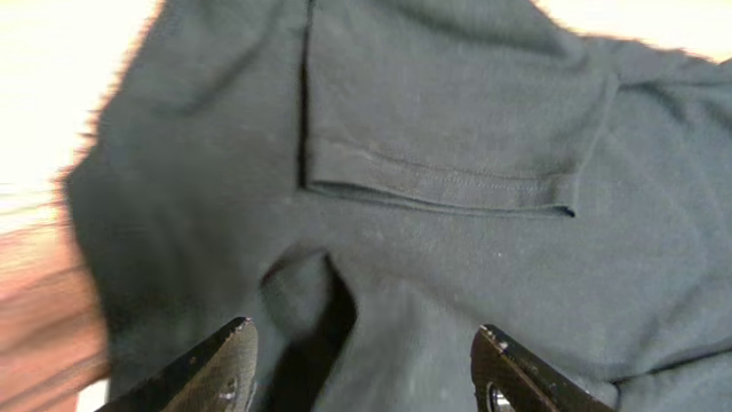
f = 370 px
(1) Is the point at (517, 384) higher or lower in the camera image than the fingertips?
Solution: Lower
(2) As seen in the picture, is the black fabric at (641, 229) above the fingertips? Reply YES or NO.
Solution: YES
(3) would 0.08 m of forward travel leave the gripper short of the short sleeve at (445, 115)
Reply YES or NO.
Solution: YES
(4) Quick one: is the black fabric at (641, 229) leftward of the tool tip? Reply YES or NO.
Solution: NO
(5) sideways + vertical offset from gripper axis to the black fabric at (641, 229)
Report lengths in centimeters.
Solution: Right: 16.8 cm / down: 3.9 cm
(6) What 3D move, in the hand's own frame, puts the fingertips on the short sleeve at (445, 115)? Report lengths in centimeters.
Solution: Right: 3.8 cm / up: 3.3 cm / forward: 11.1 cm
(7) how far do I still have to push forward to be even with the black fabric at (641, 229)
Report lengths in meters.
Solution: 0.127 m
